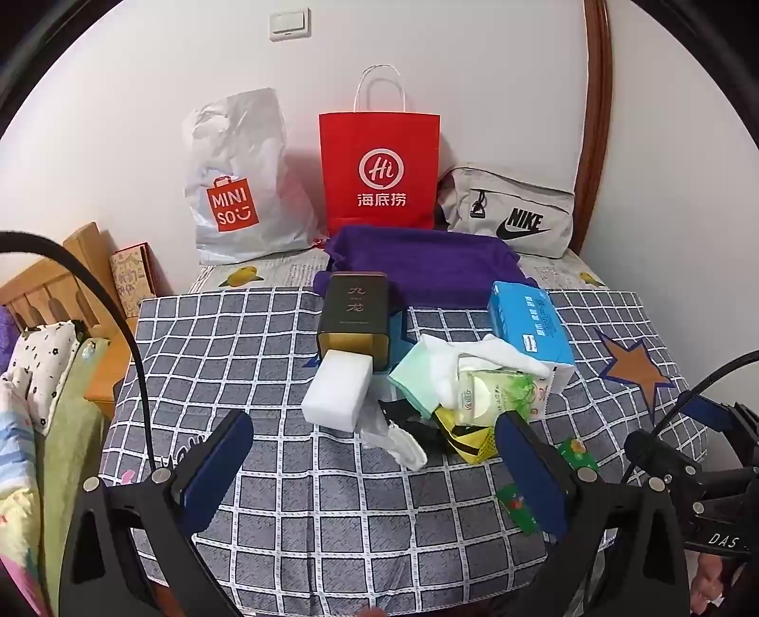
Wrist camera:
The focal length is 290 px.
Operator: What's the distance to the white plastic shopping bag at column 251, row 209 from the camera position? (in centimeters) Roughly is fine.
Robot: 44 cm
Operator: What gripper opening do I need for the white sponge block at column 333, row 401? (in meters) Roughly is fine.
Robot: 0.05 m
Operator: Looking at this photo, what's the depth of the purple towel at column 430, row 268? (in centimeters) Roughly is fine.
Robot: 51 cm
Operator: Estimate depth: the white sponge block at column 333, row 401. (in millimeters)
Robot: 262 mm
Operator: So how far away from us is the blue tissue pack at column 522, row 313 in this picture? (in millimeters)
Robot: 336 mm
